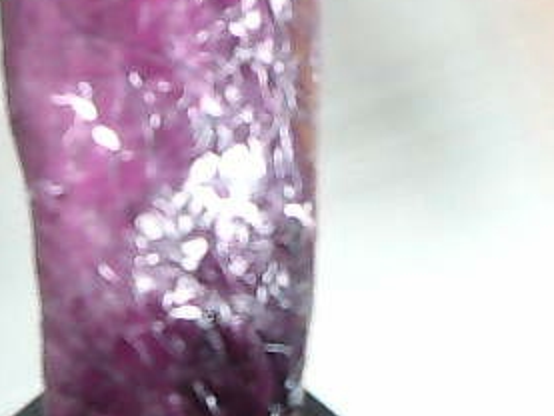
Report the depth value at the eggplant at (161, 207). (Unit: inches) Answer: 3 in
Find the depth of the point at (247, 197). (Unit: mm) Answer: 86 mm
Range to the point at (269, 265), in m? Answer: 0.09 m
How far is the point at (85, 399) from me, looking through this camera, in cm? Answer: 9 cm
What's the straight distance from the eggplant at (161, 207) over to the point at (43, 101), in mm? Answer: 15 mm
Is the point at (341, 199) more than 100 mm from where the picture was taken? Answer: yes
